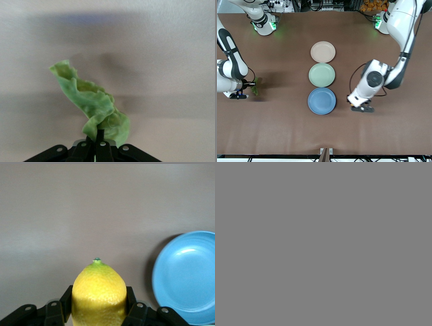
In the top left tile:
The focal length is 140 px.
Q1. How far away from the viewer does the spot at pixel (7,159) sit in inches? Roughly is fine.
A1. 10 in

Q2. Which is the more distant of the spot at pixel (190,49) and the spot at pixel (111,155)?
A2. the spot at pixel (190,49)

Q3. Who is nearer to the camera, the spot at pixel (57,10) or the spot at pixel (172,86)?
A3. the spot at pixel (57,10)

